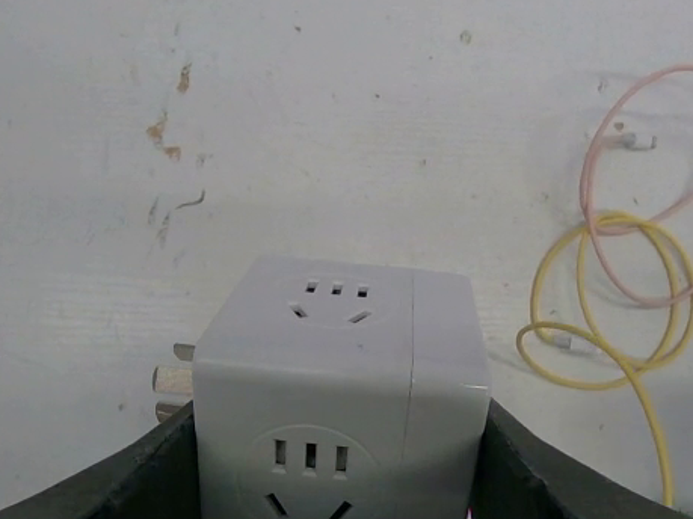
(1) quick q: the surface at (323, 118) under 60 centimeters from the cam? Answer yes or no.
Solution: yes
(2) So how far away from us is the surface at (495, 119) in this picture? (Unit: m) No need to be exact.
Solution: around 0.35 meters
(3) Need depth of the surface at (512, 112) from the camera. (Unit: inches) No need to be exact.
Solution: around 14 inches
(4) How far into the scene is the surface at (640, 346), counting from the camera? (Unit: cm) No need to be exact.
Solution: around 33 centimeters
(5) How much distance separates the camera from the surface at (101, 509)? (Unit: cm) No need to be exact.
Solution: around 8 centimeters
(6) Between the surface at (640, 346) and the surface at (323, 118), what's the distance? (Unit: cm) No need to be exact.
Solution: around 22 centimeters
